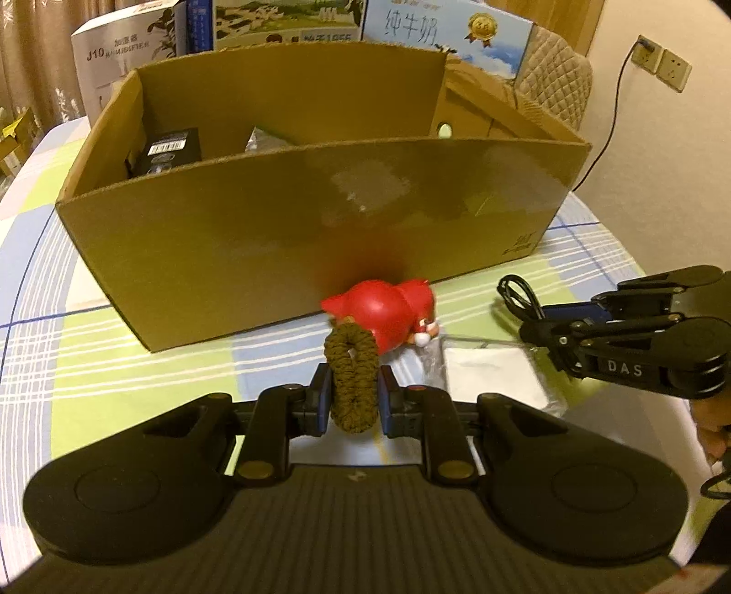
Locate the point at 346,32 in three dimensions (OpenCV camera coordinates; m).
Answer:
(-0.018, -0.354, 0.366)

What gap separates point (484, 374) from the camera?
0.610ft

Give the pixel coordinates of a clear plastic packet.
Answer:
[494, 374]

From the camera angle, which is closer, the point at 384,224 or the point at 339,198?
the point at 339,198

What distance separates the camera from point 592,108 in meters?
0.695

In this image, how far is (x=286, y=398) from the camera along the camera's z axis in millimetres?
96

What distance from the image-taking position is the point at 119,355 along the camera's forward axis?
0.628 feet

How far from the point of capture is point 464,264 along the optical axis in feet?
0.851

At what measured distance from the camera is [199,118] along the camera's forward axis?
275 millimetres

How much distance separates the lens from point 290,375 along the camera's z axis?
0.676 ft

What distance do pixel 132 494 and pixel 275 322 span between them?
184 millimetres

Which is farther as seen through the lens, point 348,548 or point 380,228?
point 380,228

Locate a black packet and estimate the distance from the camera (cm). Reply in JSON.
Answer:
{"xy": [169, 148], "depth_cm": 20.7}

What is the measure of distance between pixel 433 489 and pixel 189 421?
65 mm

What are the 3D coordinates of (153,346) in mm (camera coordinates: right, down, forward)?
(-135, 35, 192)

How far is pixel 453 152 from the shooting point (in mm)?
159

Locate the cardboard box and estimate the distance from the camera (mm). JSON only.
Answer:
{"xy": [319, 219], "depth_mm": 164}

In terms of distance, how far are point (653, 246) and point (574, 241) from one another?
0.618 meters

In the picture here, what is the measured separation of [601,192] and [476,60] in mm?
617

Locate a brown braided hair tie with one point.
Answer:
(350, 379)

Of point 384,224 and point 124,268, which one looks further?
point 384,224
